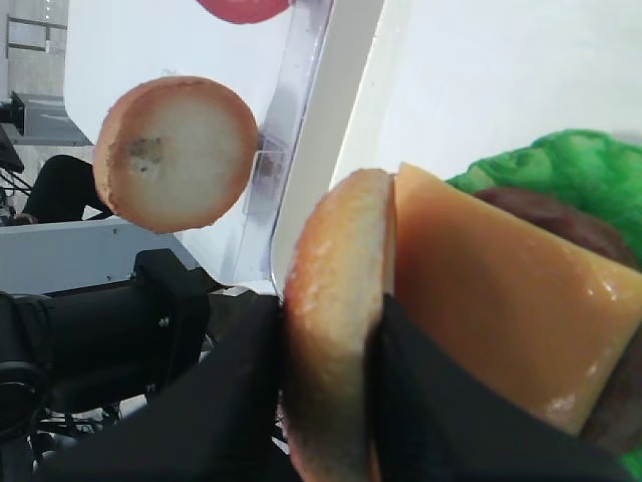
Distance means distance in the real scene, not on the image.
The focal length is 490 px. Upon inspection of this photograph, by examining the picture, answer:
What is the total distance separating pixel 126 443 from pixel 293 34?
0.898ft

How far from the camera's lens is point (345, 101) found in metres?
0.260

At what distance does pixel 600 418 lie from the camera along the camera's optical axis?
126mm

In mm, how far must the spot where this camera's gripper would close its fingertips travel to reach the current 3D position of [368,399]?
25

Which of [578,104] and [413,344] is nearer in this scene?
[413,344]

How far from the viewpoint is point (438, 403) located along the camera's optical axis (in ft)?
0.236

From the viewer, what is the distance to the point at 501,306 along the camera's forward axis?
0.418 feet

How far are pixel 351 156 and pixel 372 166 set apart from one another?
0.054ft

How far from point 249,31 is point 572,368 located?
0.284 m

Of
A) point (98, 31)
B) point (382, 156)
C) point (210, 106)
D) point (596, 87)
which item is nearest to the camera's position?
point (596, 87)

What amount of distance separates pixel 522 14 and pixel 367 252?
14.3cm

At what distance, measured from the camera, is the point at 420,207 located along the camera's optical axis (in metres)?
0.142

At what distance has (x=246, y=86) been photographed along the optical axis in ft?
1.094

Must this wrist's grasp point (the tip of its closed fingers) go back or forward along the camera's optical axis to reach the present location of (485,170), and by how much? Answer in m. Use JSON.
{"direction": "forward", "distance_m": 0.044}

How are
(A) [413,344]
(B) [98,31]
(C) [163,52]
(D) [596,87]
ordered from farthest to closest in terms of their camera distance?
(B) [98,31]
(C) [163,52]
(D) [596,87]
(A) [413,344]

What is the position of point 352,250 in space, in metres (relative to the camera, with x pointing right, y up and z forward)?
(0.006, -0.005, 0.105)

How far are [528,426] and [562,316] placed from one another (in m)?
0.064

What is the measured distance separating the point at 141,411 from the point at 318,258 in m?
0.048

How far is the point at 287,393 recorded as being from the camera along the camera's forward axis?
10.8 cm

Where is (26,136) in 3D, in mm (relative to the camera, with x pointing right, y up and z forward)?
(-630, 190, 1046)

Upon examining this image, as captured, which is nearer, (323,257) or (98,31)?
(323,257)

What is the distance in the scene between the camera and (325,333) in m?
0.100

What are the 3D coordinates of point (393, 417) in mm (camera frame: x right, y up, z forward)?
(12, -34, 87)

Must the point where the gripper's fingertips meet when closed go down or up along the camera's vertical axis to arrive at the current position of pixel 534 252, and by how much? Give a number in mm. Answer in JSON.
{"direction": "up", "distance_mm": 18}

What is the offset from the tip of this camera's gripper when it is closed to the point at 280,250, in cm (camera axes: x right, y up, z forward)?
(-2.5, 1.1, 16.2)

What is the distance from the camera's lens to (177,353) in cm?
42.1
